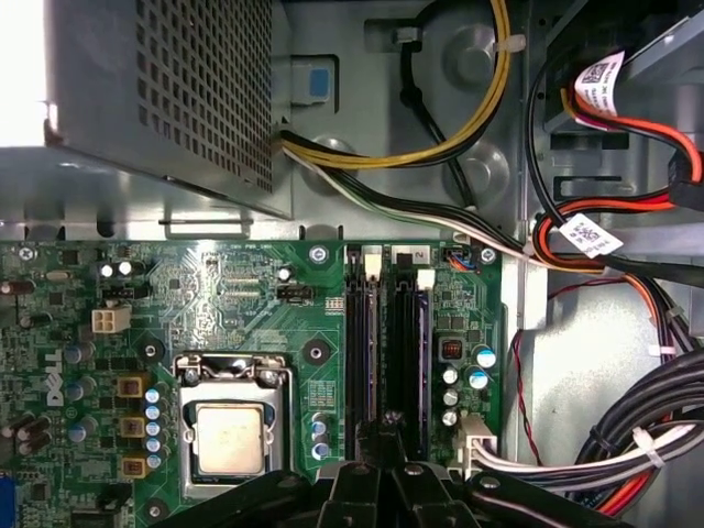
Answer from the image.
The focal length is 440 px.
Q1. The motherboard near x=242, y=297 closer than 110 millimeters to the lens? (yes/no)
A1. No.

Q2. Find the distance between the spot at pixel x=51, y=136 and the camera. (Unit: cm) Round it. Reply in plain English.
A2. The distance between the lens and the spot at pixel x=51, y=136 is 5 centimeters.

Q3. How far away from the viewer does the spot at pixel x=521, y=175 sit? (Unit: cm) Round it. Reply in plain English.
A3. The depth of the spot at pixel x=521, y=175 is 19 centimeters.

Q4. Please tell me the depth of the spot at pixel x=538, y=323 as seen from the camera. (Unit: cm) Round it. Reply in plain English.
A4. Seen from the camera, the spot at pixel x=538, y=323 lies at a depth of 19 centimeters.

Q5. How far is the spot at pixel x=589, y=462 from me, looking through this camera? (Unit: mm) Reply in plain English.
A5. The estimated depth of the spot at pixel x=589, y=462 from the camera is 145 millimeters.

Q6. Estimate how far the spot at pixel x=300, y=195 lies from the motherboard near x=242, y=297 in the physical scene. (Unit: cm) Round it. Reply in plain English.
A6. A straight line from the motherboard near x=242, y=297 to the spot at pixel x=300, y=195 would be 5 centimeters long.

